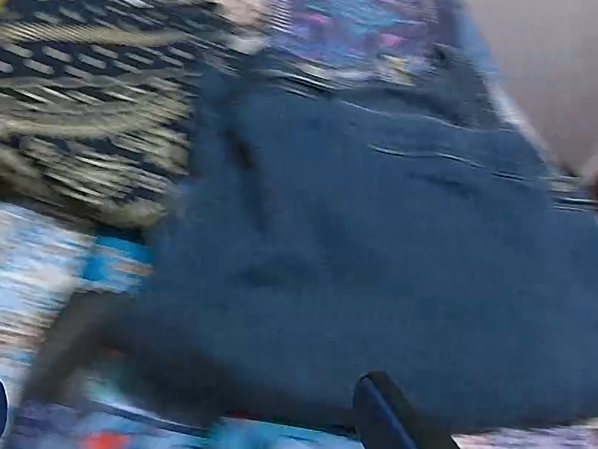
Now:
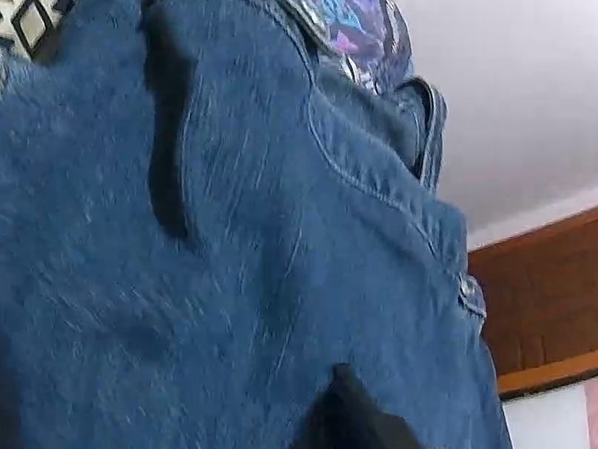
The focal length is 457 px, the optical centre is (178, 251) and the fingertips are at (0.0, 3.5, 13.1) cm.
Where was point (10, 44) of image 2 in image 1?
[172, 171]
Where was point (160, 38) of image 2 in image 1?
[236, 137]
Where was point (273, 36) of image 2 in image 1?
[294, 103]
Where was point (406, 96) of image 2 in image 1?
[433, 67]
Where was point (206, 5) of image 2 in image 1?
[249, 106]
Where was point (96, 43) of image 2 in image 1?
[211, 156]
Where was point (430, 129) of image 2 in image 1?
[461, 81]
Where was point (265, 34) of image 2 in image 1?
[288, 105]
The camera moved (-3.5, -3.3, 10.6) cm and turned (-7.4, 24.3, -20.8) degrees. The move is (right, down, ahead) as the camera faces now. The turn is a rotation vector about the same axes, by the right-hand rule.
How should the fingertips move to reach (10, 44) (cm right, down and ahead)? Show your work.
In image 1: (172, 171)
Lens distortion: too large to triangulate
Estimated depth ≈ 12.8 cm
Right of the camera ≈ -5.4 cm
Down from the camera ≈ -6.6 cm
Offset = (right, down, depth) - fingertips = (-5.4, -6.6, 12.8) - (0.0, 3.5, 13.1) = (-5.4, -10.1, -0.3) cm
Is that point where the fingertips would close? no
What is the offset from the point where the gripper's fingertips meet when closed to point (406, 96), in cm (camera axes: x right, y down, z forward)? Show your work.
In image 1: (433, 67)
Lens distortion: too large to triangulate
Estimated depth ≈ 26.0 cm
Right of the camera ≈ 14.9 cm
Down from the camera ≈ -10.2 cm
Offset = (right, down, depth) - fingertips = (14.9, -10.2, 26.0) - (0.0, 3.5, 13.1) = (14.9, -13.7, 12.9) cm
Is that point where the fingertips would close? no
